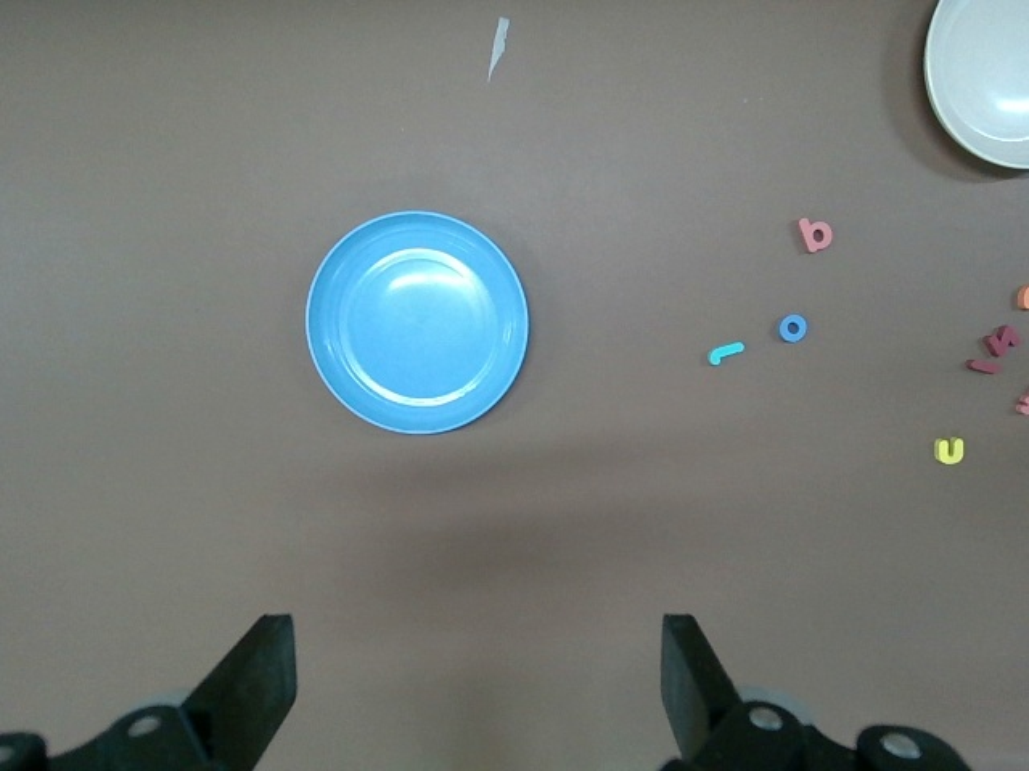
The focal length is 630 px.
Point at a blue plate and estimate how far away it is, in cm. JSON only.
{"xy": [415, 301], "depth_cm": 57.0}
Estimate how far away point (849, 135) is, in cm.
55.7
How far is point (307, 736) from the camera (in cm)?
62.8
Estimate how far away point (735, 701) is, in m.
0.115
